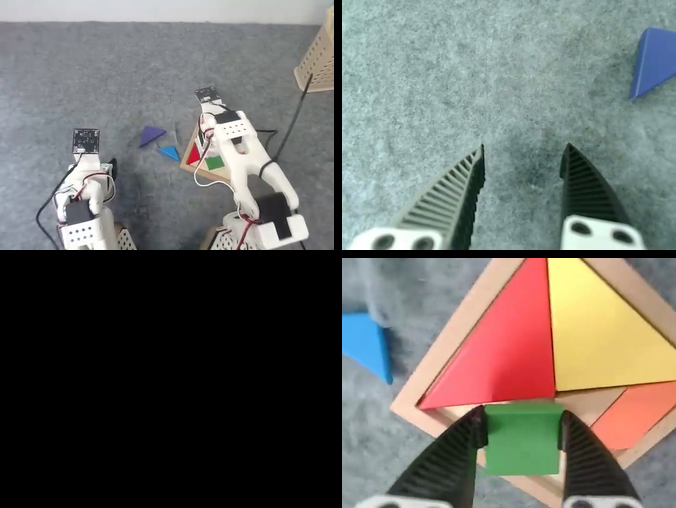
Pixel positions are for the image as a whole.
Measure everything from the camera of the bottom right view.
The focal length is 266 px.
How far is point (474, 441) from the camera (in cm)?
10.4
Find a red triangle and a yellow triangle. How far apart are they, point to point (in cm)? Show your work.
Red triangle: at (508, 357), depth ~ 12.2 cm
Yellow triangle: at (603, 334), depth ~ 11.6 cm
Gap across the image ~ 4.3 cm
Depth gap = 12.2 - 11.6 = 0.6 cm
Total distance = sqrt(gap across the image**2 + depth gap**2) = sqrt(4.3**2 + 0.6**2) = 4.3 cm
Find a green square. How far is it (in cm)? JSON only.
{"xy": [522, 446], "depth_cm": 12.5}
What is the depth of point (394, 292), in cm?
12.1
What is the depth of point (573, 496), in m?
0.077
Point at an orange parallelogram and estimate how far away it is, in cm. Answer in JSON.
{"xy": [638, 410], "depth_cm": 13.4}
